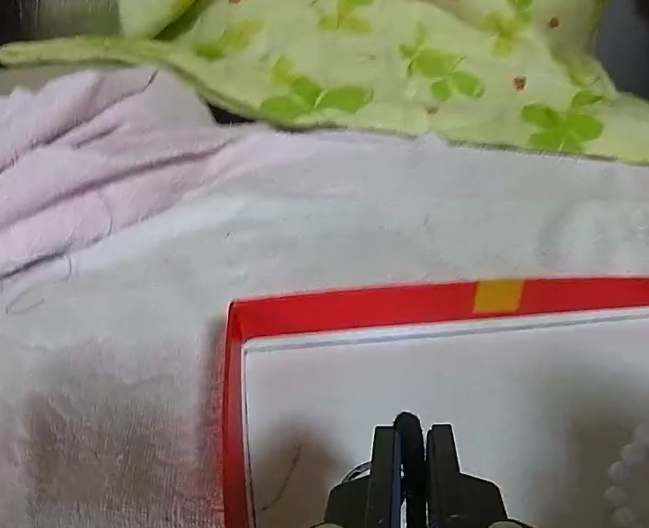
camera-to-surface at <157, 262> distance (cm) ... 28.9
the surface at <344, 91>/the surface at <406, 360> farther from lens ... surface at <344, 91>
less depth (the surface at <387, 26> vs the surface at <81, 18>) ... surface at <387, 26>
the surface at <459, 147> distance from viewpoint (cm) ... 42.6
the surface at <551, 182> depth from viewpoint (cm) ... 39.0
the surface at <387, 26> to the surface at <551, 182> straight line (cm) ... 28.3
